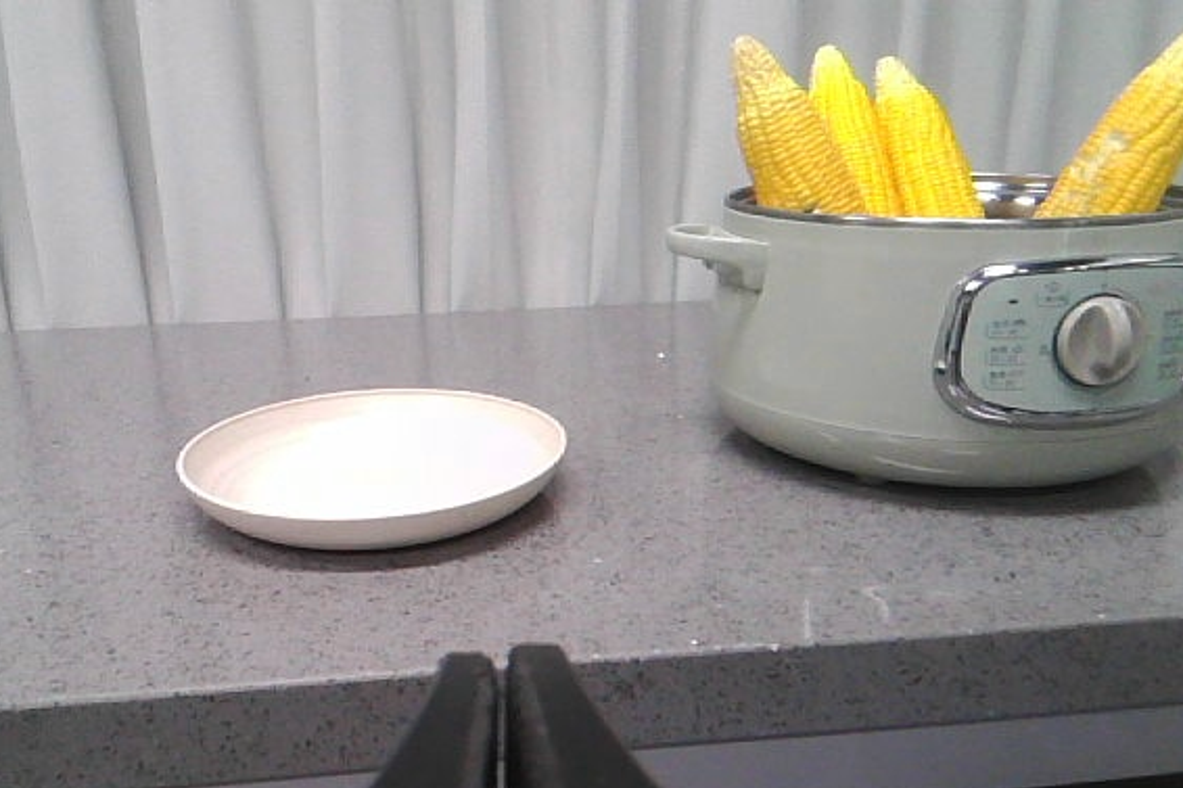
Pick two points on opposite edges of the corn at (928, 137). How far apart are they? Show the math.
True span ≈ 4.1 cm
Edges: (888, 150), (954, 130)
Span in pixels = sqrt((954 - 888)^2 + (150 - 130)^2) = 69 px
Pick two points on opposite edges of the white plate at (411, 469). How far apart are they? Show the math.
True span ≈ 18.6 cm
Edges: (176, 469), (554, 469)
Span in pixels = 554 - 176 = 378 px
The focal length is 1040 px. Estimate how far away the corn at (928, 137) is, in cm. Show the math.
Depth = focal length * true span / span in pixels = 1040 * 4.1 / 69 = 61.8 cm
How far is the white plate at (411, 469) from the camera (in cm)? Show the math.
Depth = focal length * true span / span in pixels = 1040 * 18.6 / 378 = 51.2 cm
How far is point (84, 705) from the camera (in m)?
0.368
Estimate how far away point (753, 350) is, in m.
0.538
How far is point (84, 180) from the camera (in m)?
0.913
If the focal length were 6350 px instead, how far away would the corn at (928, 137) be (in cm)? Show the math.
Depth = focal length * true span / span in pixels = 6350 * 4.1 / 69 = 377.3 cm
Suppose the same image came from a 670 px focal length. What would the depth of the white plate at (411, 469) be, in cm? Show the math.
Depth = focal length * true span / span in pixels = 670 * 18.6 / 378 = 33.0 cm
